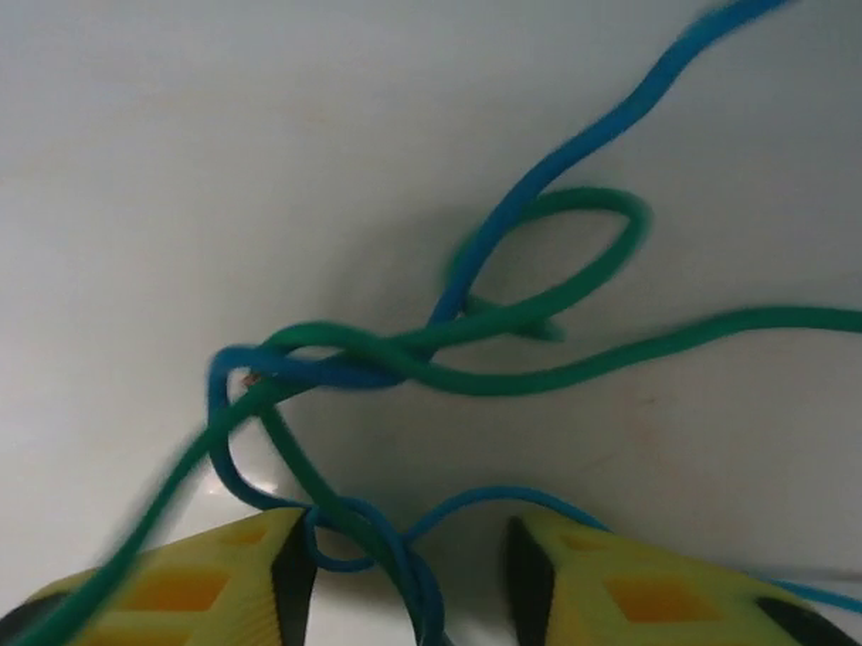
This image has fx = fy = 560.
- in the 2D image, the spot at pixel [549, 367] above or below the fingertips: above
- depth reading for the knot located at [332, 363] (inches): 3
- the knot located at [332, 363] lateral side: left
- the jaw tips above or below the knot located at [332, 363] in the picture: below
